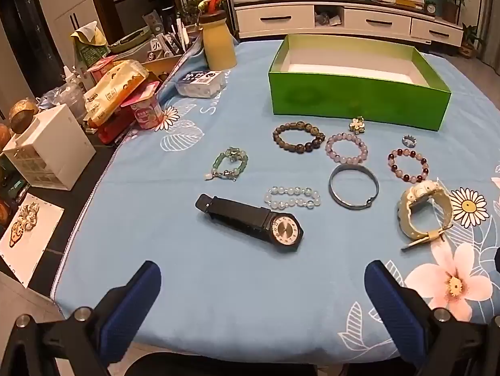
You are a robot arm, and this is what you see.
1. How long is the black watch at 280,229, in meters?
0.103 meters
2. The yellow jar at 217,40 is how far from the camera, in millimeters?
463 millimeters
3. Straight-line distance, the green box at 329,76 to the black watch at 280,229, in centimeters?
21.6 centimeters
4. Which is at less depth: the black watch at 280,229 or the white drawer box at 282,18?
The black watch
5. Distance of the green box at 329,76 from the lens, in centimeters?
29.8 centimeters
